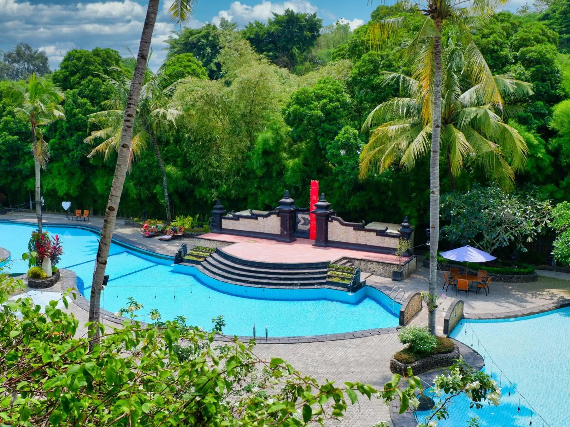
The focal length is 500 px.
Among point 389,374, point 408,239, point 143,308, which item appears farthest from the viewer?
point 408,239

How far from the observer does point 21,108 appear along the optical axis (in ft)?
58.8

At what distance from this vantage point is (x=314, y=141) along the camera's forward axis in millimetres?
22843

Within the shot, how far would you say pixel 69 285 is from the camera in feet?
57.8

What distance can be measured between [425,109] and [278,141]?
37.4 feet

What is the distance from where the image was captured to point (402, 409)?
3381mm

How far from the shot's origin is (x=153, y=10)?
780 cm

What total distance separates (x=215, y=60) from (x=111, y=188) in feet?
94.7

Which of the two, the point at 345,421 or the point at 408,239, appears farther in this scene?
the point at 408,239

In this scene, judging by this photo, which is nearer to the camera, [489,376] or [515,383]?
[489,376]

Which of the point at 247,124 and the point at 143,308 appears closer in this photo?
the point at 143,308

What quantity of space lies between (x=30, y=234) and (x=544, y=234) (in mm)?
25830

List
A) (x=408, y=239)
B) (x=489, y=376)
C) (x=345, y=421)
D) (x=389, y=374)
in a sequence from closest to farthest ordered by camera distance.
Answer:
(x=489, y=376) → (x=345, y=421) → (x=389, y=374) → (x=408, y=239)

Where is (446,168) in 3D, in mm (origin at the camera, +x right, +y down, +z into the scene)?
(6469, -1817, 20129)

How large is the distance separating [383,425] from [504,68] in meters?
17.1

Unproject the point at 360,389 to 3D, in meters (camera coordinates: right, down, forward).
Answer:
(0.48, 1.12, 3.20)

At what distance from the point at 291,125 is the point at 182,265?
7.92m

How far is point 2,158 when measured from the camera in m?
31.5

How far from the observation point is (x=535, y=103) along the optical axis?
59.7 ft

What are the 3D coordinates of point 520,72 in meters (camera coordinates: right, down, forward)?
(8.49, -5.08, 18.18)

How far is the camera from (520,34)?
62.9ft

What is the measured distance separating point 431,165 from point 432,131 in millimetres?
1093

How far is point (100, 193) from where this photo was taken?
99.9ft
